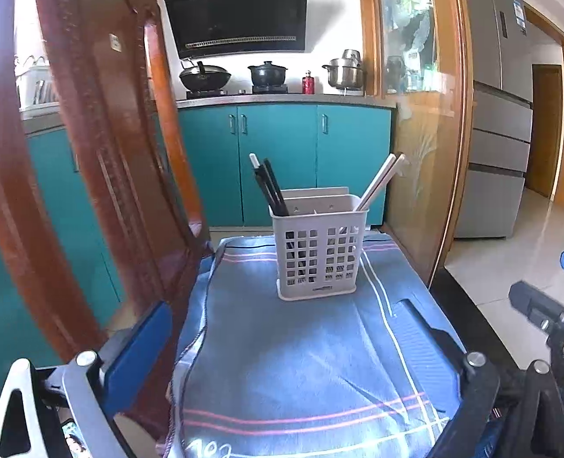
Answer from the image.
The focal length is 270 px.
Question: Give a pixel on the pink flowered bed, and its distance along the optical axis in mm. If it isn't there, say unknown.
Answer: unknown

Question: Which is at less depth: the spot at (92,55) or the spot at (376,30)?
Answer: the spot at (92,55)

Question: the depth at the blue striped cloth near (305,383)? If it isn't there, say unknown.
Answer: 288 millimetres

